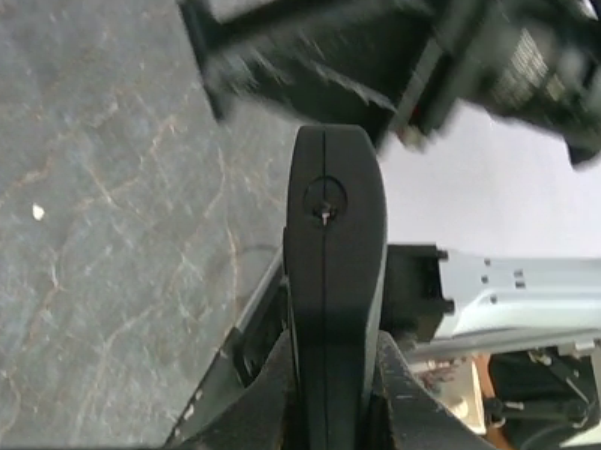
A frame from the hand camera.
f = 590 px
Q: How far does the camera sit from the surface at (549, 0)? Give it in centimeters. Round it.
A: about 24 cm
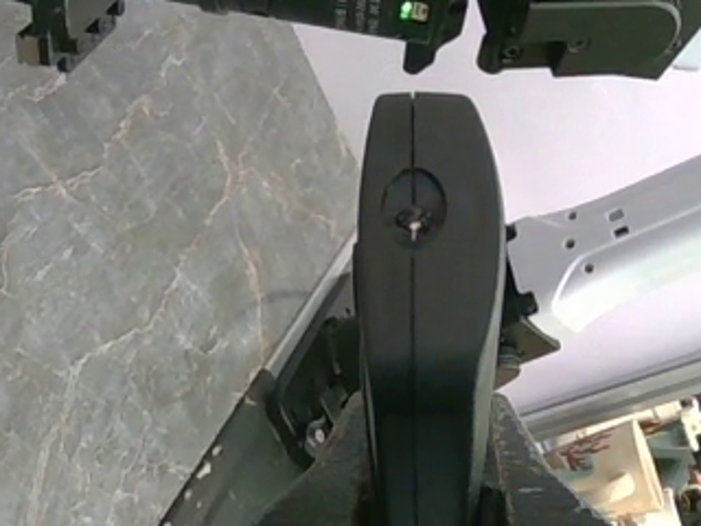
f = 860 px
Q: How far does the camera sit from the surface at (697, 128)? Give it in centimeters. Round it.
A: about 76 cm
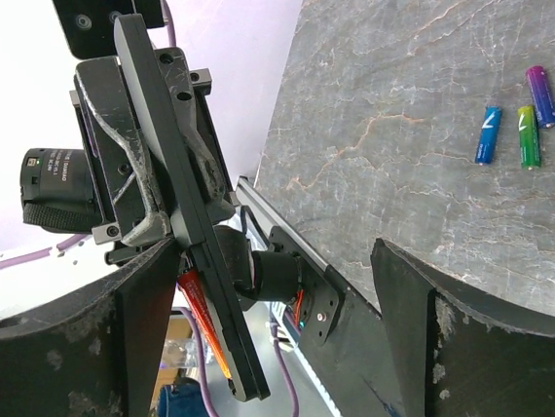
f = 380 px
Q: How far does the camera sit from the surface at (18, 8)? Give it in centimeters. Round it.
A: about 54 cm
